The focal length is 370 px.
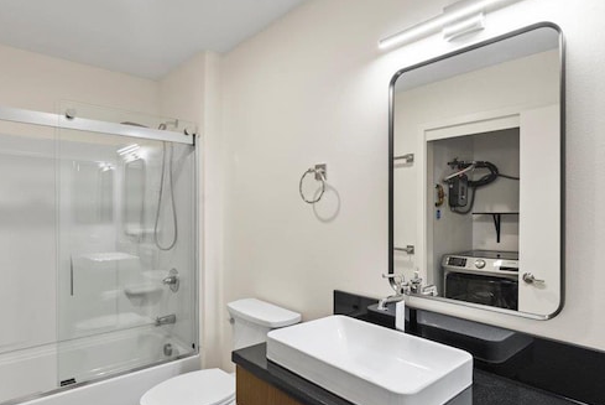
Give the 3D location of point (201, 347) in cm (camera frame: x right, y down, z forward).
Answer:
(-71, 102, 250)

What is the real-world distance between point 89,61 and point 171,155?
1052 millimetres

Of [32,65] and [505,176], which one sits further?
[32,65]

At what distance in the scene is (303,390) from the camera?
102 centimetres

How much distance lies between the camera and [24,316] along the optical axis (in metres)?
2.41

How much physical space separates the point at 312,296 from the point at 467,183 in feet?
3.13

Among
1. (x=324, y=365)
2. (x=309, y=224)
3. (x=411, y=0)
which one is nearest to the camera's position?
(x=324, y=365)

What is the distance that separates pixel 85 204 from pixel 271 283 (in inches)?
47.9

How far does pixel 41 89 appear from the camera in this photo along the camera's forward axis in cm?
261

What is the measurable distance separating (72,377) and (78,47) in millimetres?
2132

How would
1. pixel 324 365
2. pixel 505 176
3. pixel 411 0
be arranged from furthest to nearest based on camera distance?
pixel 411 0
pixel 505 176
pixel 324 365

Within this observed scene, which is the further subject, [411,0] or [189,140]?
[189,140]

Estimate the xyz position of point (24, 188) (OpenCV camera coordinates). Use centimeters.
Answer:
(-194, -9, 248)

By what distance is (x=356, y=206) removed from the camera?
1703mm

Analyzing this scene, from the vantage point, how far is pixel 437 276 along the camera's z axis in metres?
1.39

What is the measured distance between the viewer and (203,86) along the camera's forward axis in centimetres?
258

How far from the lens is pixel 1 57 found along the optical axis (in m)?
2.45

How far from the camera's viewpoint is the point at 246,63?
94.5 inches

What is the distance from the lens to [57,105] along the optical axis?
2.04 metres

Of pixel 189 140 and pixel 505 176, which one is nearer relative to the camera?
pixel 505 176

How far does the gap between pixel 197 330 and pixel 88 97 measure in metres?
1.97

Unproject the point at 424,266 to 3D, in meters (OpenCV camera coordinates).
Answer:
(0.47, 0.25, 1.44)

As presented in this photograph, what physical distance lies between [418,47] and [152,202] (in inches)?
72.8
